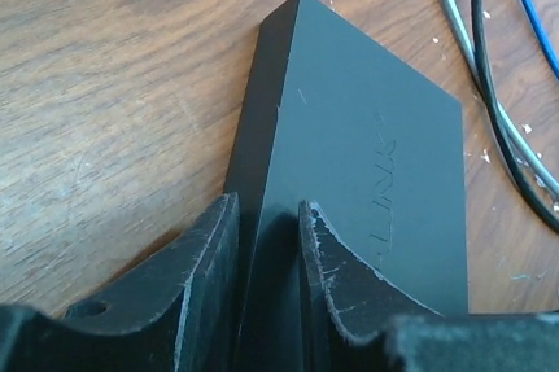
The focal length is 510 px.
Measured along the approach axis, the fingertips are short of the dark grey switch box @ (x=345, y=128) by three centimetres.
